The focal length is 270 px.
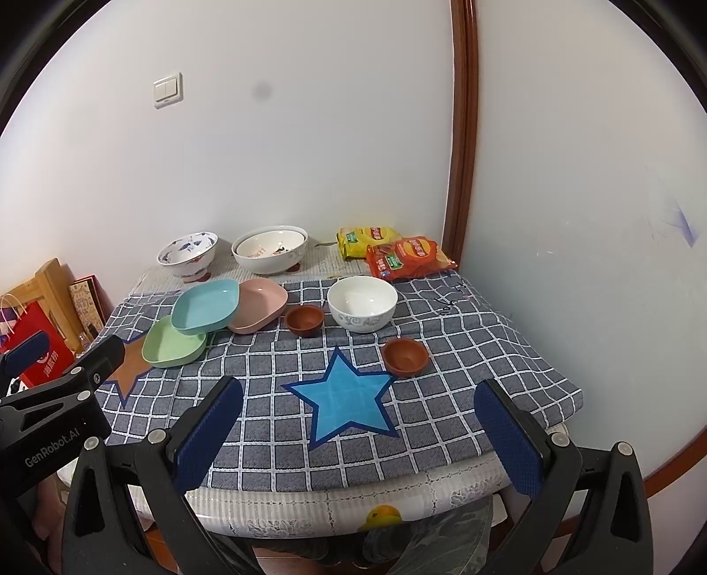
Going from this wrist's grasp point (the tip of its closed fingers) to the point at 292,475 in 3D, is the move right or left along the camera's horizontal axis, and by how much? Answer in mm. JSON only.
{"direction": "left", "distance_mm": 82}

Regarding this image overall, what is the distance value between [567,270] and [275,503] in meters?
0.62

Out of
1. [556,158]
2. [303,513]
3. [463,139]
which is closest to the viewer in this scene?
[303,513]

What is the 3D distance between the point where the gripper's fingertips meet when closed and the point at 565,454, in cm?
9.7

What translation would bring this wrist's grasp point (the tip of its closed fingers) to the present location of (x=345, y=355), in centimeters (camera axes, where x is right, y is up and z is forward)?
(-2.3, -5.2, 31.0)

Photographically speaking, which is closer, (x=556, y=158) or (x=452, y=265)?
(x=556, y=158)

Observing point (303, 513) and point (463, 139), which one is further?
point (463, 139)

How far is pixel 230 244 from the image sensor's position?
2.398 feet

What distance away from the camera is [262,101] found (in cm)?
52.2

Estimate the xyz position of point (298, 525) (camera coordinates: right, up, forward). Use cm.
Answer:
(-6.9, -25.6, 22.9)

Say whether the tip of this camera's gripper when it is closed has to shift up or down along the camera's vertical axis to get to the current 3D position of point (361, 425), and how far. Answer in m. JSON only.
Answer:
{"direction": "down", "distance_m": 0.128}

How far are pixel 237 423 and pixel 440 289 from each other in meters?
0.49

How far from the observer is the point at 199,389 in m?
0.37

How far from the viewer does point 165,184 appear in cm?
57.7

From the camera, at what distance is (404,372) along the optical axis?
381 mm

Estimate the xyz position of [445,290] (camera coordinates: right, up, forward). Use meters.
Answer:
(0.192, 0.025, 0.584)

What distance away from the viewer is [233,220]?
0.69m

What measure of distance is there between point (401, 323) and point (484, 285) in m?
0.38

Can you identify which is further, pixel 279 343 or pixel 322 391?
pixel 279 343

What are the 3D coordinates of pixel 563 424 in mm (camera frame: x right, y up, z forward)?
(335, -202, 319)

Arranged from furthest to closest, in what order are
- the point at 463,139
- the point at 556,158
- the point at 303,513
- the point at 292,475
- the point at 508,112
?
1. the point at 463,139
2. the point at 508,112
3. the point at 556,158
4. the point at 292,475
5. the point at 303,513

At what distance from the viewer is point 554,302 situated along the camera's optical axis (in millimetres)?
469

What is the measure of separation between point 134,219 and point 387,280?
2.562 ft

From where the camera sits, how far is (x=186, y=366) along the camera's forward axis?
39.2 centimetres

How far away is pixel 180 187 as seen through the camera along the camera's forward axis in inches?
23.43

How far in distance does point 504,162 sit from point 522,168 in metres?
0.07

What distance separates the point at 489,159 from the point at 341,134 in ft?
1.30
